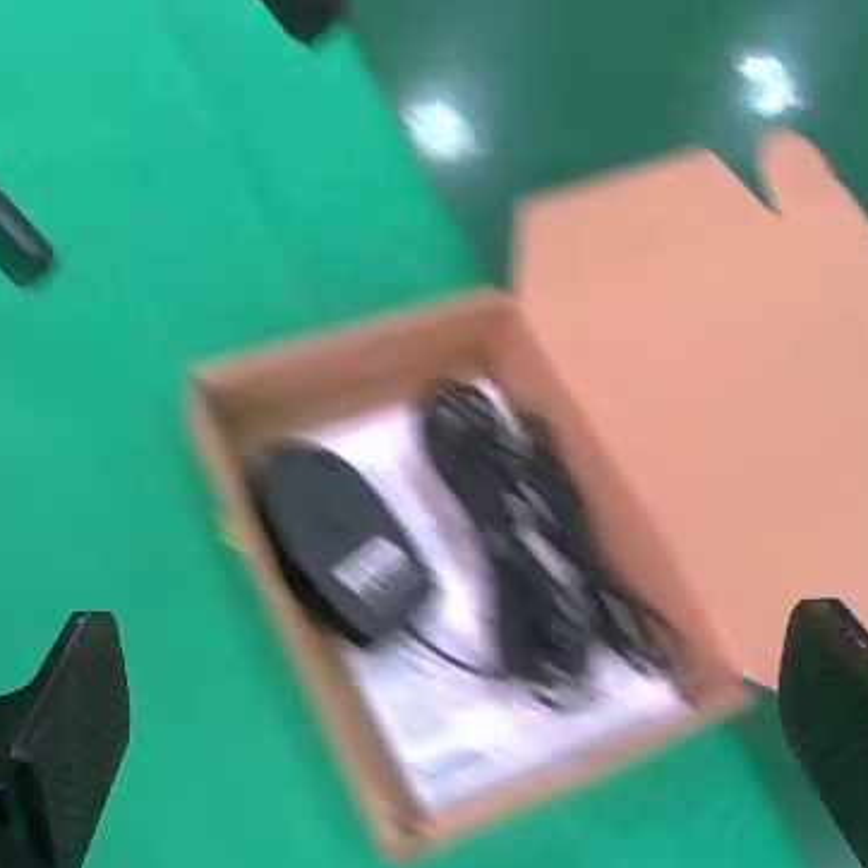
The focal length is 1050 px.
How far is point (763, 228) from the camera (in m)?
0.71
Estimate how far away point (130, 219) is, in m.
0.61
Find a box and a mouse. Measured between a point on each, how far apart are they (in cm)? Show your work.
Box: at (806, 461), depth ≈ 61.8 cm
Mouse: at (353, 564), depth ≈ 51.1 cm
Gap across the image ≈ 27.2 cm
Depth gap = 61.8 - 51.1 = 10.7 cm
Straight-line distance = √(gap across the image² + depth gap²) = √(27.2² + 10.7²) = 29.2 cm
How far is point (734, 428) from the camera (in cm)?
62.0
